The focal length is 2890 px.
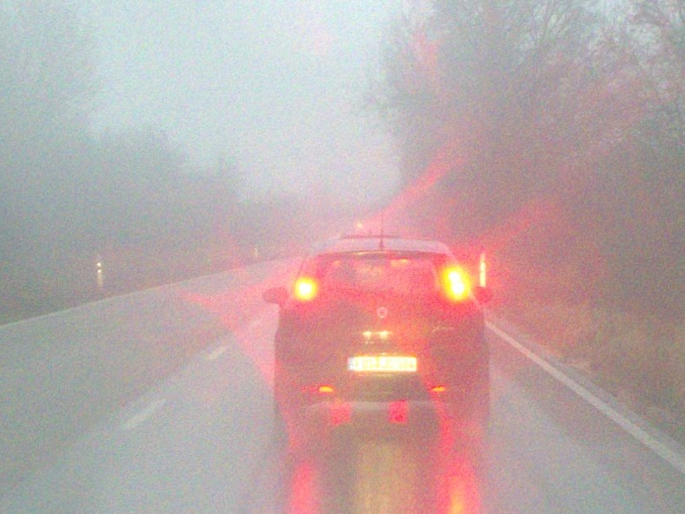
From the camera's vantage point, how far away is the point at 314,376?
2111 centimetres

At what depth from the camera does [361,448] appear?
2117cm

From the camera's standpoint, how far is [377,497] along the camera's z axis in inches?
834

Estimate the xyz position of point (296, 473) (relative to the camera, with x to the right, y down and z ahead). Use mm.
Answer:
(-341, 1573, 21174)

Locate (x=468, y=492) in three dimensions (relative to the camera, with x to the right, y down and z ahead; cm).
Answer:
(93, 172, 2117)

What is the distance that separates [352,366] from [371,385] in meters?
0.21

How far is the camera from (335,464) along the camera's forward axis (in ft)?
69.4

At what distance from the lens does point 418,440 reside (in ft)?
69.3

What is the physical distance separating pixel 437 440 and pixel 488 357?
71 centimetres

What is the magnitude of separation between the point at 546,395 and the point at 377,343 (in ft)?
4.30

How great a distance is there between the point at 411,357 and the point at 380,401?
1.30 feet

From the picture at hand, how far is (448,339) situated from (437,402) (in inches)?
18.3

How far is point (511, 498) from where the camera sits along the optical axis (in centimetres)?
2109

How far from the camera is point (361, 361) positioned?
2122 centimetres

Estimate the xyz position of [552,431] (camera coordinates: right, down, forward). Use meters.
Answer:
(1.54, 1.27, 21.13)

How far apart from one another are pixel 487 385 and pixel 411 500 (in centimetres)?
101

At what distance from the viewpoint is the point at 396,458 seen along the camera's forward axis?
21.2 metres

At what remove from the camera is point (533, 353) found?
21165mm
